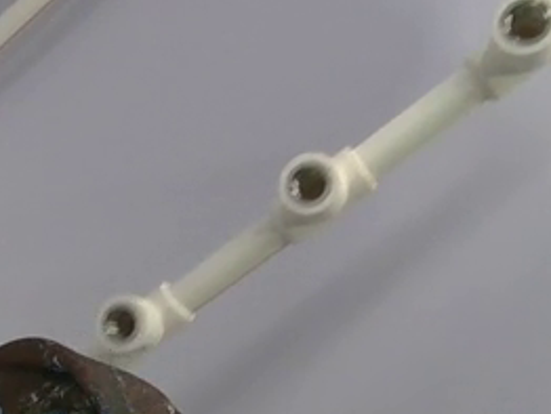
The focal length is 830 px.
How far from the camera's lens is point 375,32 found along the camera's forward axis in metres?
0.803

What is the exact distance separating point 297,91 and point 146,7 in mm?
192

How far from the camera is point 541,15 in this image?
51.7 centimetres

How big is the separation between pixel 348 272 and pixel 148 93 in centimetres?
27.5

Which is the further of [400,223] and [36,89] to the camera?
[36,89]

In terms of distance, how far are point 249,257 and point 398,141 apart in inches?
4.73

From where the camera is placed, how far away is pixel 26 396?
0.170m

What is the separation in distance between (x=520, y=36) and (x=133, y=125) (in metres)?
0.434

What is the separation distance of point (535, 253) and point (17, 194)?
518 millimetres

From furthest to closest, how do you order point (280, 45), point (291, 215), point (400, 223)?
point (280, 45), point (400, 223), point (291, 215)

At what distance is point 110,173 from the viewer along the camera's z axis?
847 mm

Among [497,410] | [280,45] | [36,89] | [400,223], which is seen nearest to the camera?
[497,410]

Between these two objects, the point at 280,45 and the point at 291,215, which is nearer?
the point at 291,215

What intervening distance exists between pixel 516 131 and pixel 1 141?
524mm

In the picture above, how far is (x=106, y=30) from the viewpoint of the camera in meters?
0.882

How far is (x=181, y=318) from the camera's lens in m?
0.561

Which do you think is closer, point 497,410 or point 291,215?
point 291,215

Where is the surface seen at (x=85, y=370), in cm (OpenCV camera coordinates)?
(-3.7, 3.1, 15.5)

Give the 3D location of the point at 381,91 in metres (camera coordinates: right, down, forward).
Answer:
(0.093, -0.102, 0.790)

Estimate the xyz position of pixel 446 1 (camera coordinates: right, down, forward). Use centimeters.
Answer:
(14.8, -17.9, 79.5)

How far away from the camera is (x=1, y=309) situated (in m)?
0.850

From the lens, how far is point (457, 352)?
0.731 metres

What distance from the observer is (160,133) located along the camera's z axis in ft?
2.753
